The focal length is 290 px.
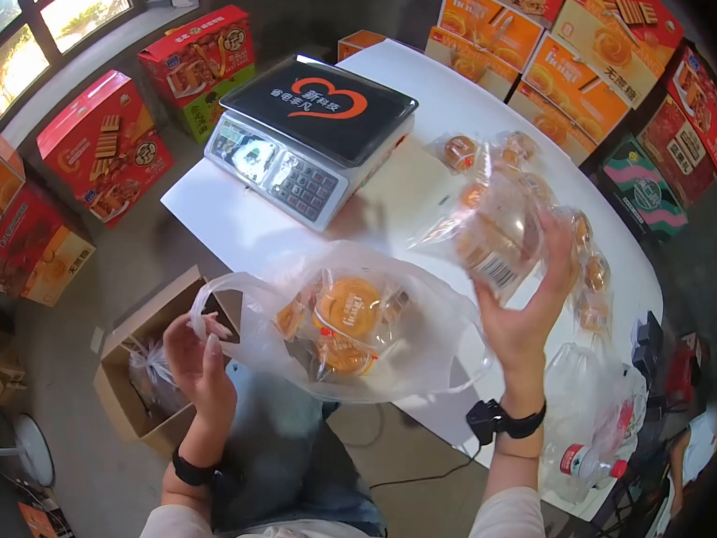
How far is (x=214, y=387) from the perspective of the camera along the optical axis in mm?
221

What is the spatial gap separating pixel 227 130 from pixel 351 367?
1.653 ft

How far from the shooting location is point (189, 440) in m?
0.25

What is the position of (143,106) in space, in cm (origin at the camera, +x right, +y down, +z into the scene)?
(-75.5, -59.4, 70.0)

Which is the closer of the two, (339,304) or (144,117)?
(339,304)

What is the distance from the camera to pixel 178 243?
0.81m

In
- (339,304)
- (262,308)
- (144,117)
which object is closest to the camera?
(262,308)

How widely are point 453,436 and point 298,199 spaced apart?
50.9 cm

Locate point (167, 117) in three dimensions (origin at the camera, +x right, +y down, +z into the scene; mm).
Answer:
(-869, -714, 994)

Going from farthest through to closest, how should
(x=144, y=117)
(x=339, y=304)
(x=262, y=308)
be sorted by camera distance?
1. (x=144, y=117)
2. (x=339, y=304)
3. (x=262, y=308)

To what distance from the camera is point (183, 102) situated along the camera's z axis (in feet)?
2.81

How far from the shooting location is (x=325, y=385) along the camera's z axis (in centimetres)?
35.2

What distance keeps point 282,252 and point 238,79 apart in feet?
3.31

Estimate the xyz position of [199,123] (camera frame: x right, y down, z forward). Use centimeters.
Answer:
(-66.1, -62.9, 98.2)

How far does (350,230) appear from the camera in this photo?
51.5 centimetres

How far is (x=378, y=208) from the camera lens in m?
0.54

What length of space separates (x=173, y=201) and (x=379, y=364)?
523 millimetres

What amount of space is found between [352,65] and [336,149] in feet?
1.53

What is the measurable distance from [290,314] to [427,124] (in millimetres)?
591

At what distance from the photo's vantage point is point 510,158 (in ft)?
1.82

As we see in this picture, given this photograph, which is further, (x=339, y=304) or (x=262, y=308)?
(x=339, y=304)

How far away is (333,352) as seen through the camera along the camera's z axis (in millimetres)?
383
